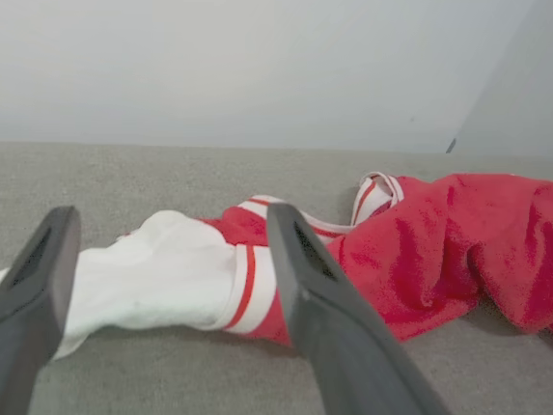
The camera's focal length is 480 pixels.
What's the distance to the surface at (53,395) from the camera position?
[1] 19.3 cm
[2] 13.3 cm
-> 1
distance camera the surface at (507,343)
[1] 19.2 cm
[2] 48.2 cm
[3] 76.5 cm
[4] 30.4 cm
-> 4
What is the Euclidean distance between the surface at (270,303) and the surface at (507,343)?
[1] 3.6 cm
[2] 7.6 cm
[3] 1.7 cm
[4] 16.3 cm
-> 4
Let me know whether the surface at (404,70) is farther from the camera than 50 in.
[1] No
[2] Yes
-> 1
